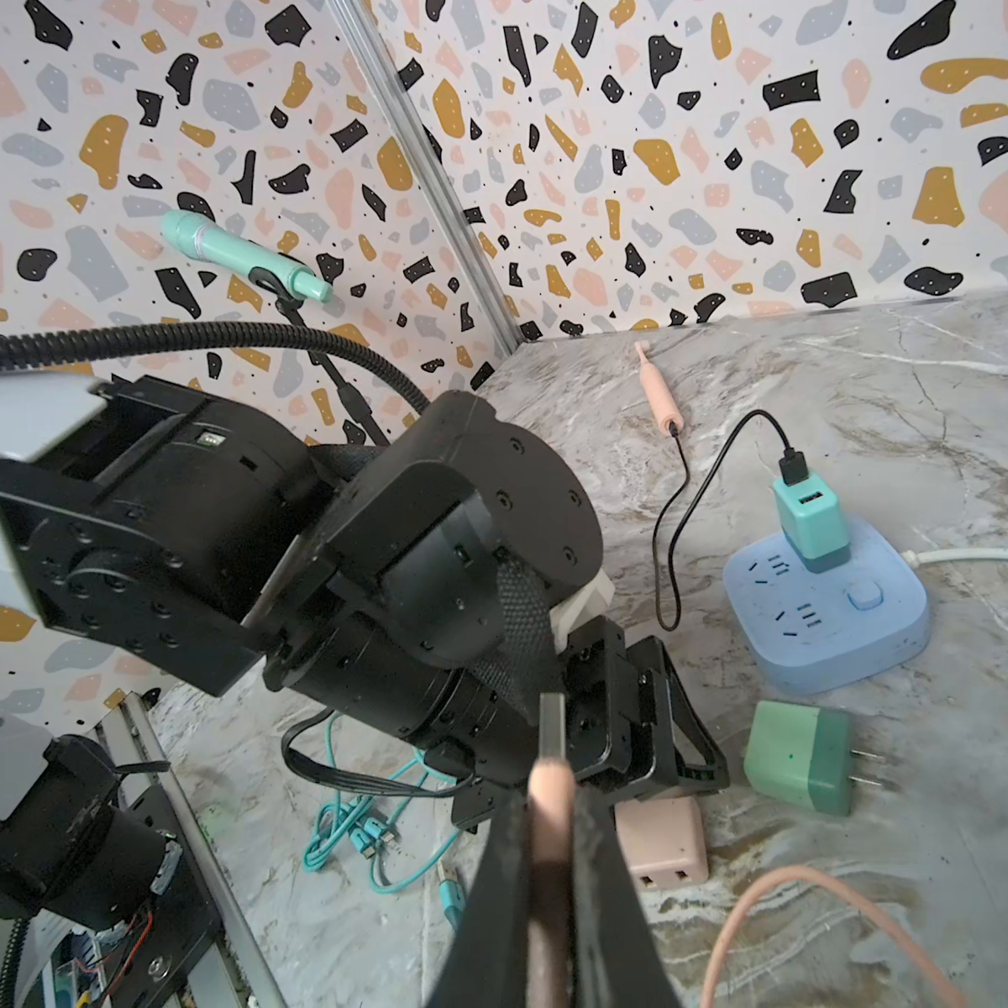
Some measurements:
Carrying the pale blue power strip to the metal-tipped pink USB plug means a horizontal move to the left in the frame.
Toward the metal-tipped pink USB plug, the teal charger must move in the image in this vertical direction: down.
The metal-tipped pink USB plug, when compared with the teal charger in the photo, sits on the left.
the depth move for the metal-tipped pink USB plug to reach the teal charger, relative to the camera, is farther
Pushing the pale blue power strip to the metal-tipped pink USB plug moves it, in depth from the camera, closer
